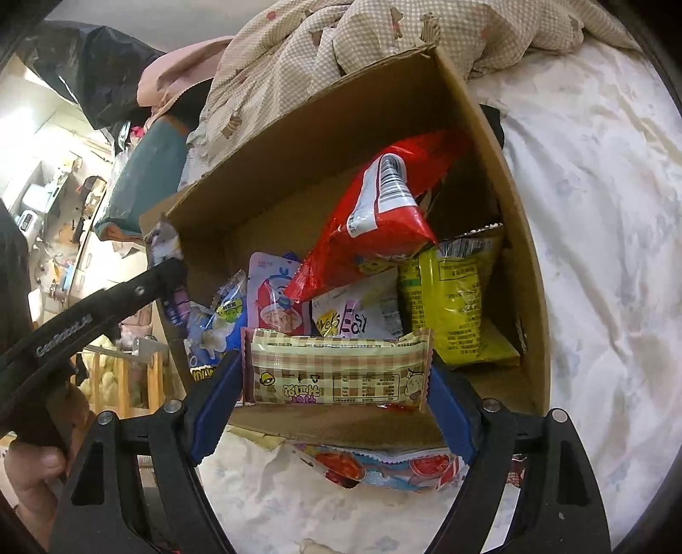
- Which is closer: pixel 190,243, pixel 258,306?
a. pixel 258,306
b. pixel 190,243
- a. pixel 258,306
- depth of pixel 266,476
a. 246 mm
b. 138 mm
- a. 246 mm
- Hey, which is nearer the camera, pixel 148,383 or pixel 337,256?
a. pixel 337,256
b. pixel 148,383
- a. pixel 337,256
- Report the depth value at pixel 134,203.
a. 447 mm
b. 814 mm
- a. 447 mm
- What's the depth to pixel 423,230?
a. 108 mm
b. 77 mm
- b. 77 mm
